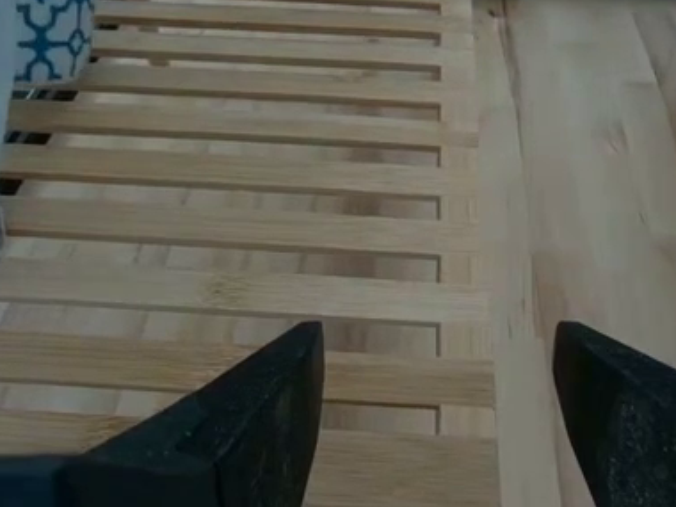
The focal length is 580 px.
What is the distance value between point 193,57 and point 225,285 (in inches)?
5.16

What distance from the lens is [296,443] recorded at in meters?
0.09

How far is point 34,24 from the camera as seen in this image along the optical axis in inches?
8.28

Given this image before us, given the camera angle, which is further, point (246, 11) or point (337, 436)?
point (246, 11)

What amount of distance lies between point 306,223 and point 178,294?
0.159ft

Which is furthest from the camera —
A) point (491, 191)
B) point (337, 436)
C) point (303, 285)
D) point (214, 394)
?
point (491, 191)

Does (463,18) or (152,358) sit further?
(463,18)

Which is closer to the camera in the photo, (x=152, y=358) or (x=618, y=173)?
(x=152, y=358)

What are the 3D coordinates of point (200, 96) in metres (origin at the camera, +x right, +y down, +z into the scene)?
(-0.059, -0.068, 0.255)

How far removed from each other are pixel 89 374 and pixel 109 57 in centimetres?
16.6

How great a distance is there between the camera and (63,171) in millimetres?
220

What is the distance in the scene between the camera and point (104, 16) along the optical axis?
28.6cm

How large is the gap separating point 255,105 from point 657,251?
315 mm

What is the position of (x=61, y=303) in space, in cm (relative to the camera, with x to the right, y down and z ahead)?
(-8.6, 1.6, 19.1)

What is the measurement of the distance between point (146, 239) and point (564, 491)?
257 millimetres

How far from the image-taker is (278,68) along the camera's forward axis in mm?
264

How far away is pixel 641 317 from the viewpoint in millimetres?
369

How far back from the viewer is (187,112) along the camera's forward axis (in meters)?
0.24

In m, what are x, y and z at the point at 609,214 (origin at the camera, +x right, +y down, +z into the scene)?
(0.209, -0.030, 0.424)

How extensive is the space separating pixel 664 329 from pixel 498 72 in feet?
0.96

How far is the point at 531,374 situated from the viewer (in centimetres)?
35.0

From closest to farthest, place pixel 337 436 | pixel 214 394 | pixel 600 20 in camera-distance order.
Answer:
pixel 214 394, pixel 337 436, pixel 600 20

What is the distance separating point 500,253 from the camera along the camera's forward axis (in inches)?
16.01
